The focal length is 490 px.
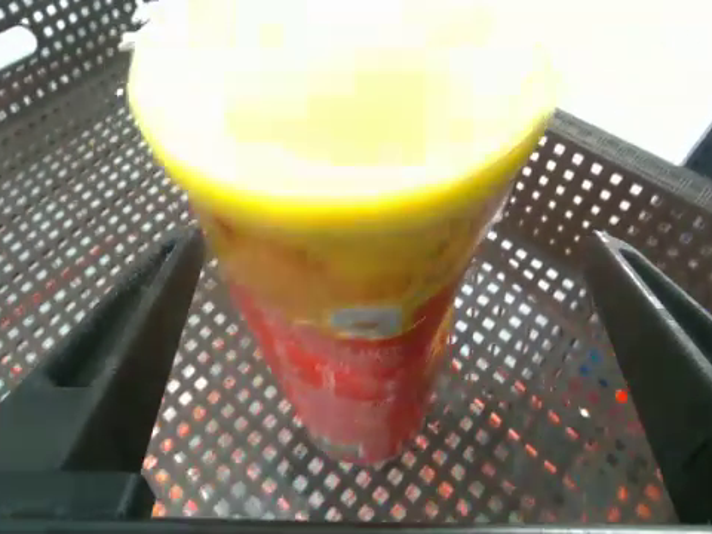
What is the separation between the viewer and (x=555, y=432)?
24.5 cm

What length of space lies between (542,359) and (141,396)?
0.226 metres

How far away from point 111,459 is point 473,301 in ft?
0.748

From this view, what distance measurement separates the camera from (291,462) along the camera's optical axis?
242 mm

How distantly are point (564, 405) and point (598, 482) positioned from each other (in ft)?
0.127

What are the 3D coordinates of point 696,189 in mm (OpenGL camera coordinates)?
(161, 37, -228)

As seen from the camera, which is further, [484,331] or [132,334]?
[484,331]

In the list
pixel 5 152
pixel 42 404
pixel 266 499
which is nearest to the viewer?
pixel 42 404

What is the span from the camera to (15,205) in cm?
31.5

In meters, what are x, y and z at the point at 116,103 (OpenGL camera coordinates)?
(-0.175, 0.120, -0.353)

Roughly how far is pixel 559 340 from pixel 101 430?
24.7 centimetres

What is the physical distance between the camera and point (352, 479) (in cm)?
23.6

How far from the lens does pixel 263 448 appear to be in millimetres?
246

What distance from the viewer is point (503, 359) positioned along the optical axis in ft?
0.865

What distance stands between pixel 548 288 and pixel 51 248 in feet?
0.996

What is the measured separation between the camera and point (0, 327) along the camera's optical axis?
27.9 cm

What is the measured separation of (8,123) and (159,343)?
0.343 metres

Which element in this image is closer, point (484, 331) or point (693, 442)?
point (693, 442)

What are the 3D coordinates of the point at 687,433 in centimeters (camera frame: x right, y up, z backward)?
(5.8, -2.9, -8.4)

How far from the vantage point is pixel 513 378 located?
10.17 inches

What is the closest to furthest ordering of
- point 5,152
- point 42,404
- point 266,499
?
point 42,404 < point 266,499 < point 5,152

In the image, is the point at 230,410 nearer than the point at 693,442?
No

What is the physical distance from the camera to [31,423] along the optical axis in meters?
0.071
